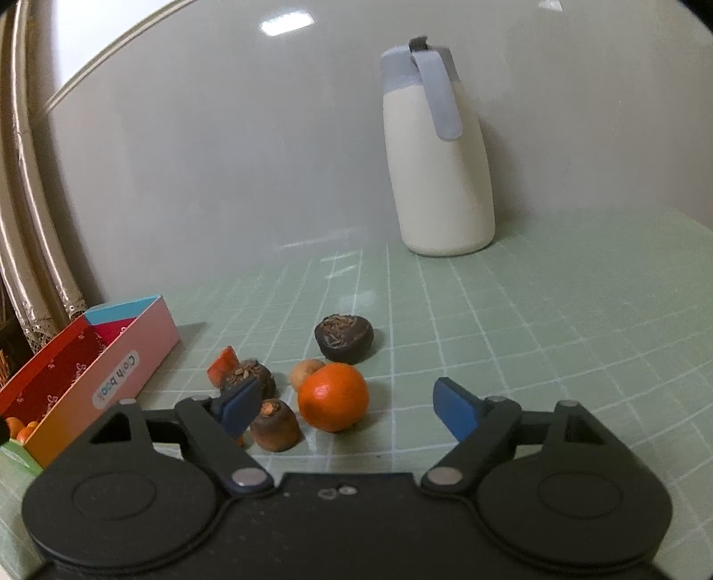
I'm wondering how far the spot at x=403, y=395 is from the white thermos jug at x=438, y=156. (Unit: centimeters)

Around 26.6 cm

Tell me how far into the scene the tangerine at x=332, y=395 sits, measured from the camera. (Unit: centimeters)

Around 17.8 cm

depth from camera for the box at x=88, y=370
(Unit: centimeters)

Around 21.4 cm

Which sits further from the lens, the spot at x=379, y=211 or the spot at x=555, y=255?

The spot at x=379, y=211

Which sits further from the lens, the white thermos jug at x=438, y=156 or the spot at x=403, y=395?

The white thermos jug at x=438, y=156

